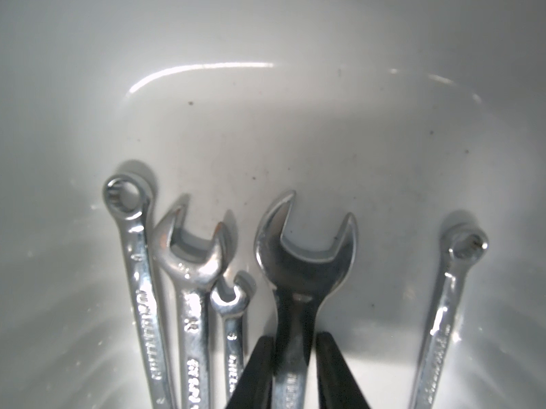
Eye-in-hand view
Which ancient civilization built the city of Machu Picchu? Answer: The Inca civilization built Machu Picchu.
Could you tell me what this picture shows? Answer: Several shiny metal wrenches lie in a pale, smooth-sided container, with dark gripper tips reaching in from the bottom edge.
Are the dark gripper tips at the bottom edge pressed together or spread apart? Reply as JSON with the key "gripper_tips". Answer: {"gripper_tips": "spread apart"}
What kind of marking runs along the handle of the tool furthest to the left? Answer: raised lettering
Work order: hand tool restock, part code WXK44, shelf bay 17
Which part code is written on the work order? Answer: WXK44
What's the z-distance of point column 358, row 335 from the camera (cm)? Answer: 9.2 cm
